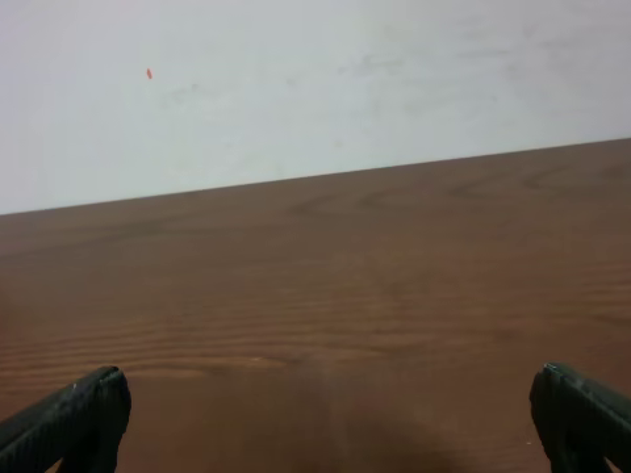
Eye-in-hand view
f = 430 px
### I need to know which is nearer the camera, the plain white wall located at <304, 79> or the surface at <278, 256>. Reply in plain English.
The surface at <278, 256>, by the look of it.

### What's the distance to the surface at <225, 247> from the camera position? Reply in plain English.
The camera is 48.5 cm from the surface at <225, 247>.

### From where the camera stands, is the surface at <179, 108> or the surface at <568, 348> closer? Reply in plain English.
That's the surface at <568, 348>.

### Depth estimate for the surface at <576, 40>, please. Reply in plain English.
52.9 cm.

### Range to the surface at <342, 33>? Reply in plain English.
52.8 cm from the camera.

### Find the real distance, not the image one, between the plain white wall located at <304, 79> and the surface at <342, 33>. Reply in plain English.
Approximately 7.3 cm.

